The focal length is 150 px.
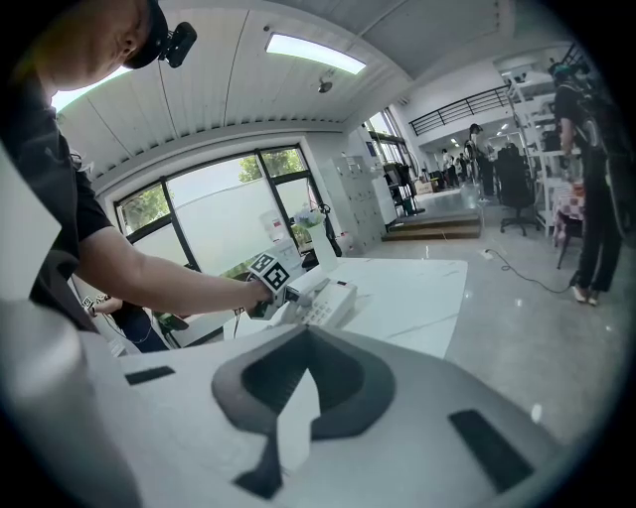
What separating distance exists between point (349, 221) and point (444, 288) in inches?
98.64

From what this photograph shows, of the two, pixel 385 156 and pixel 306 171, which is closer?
pixel 306 171

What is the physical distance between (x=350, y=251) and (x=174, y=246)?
118.77 inches

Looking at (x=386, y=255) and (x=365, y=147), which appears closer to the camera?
(x=386, y=255)

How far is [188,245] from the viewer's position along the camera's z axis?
6.350ft

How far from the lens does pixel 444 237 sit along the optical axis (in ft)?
6.380

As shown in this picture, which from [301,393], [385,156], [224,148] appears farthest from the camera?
[385,156]

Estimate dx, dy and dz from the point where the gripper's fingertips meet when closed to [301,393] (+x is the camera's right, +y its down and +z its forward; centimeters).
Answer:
(-1.5, 21.6, 12.1)

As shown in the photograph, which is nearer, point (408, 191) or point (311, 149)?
point (311, 149)

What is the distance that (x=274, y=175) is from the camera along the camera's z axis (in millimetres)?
2631

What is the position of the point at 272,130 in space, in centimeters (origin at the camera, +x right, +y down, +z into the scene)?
(-70.6, -217.9, 215.9)

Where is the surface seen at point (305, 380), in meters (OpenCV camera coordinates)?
(-0.015, 0.259, 0.254)

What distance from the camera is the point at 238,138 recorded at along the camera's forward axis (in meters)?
1.965

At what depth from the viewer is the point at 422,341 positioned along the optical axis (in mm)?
227

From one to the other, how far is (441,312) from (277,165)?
126.00 inches

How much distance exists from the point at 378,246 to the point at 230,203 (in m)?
2.841

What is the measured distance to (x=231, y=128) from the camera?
5.894 ft

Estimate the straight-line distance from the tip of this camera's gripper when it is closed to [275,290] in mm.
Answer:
271

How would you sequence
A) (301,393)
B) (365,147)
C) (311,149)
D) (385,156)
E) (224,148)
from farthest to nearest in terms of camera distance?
(385,156) → (365,147) → (311,149) → (224,148) → (301,393)

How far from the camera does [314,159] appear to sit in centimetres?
267.8

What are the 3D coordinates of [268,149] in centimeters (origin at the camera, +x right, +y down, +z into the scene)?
(-86.4, -205.6, 253.5)

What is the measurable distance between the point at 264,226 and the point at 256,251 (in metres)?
0.627

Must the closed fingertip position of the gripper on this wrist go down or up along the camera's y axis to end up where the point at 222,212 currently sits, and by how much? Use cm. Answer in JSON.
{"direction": "up", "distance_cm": 73.4}

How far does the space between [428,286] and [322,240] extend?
485mm

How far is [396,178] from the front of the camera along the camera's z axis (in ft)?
12.215

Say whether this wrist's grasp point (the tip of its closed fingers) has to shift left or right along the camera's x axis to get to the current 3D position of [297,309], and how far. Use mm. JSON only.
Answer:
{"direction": "left", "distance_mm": 39}

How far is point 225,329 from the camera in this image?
561 millimetres
